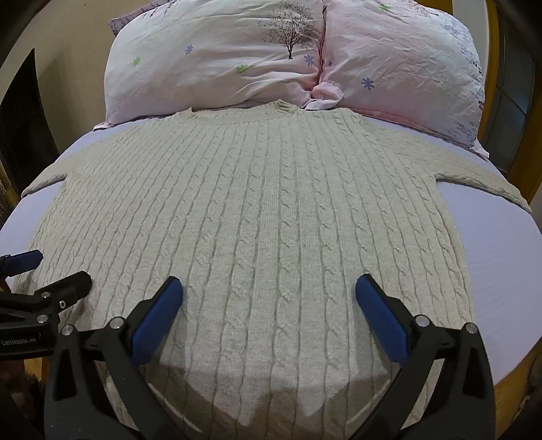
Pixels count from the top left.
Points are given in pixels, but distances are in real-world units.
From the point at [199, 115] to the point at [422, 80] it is 44 centimetres.
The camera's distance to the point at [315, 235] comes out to 14 centimetres.
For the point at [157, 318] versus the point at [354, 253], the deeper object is the point at [354, 253].
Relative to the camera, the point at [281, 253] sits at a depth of 13 centimetres.
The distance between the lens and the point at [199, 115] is 32 centimetres.
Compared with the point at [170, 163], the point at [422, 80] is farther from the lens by 4 centimetres.
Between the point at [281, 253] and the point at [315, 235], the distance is 3 centimetres.
